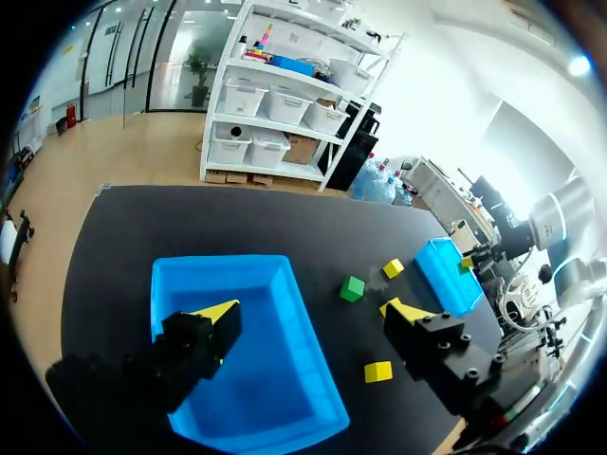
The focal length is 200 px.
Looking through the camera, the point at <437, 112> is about 2.073 m away.
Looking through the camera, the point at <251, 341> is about 0.224 m away.
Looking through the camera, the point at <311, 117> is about 1.380 m away.
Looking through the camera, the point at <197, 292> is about 0.233 m away.
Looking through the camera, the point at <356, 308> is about 0.325 m away.
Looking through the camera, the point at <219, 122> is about 1.150 m away.
